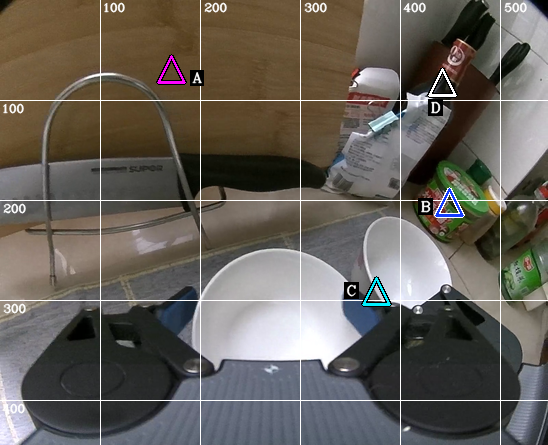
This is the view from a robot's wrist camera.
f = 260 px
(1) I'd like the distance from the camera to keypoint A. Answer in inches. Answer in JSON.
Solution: {"value_in": 4.9}
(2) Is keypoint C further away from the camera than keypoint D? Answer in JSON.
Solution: {"value": false}
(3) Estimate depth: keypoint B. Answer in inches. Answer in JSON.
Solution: {"value_in": 11.0}
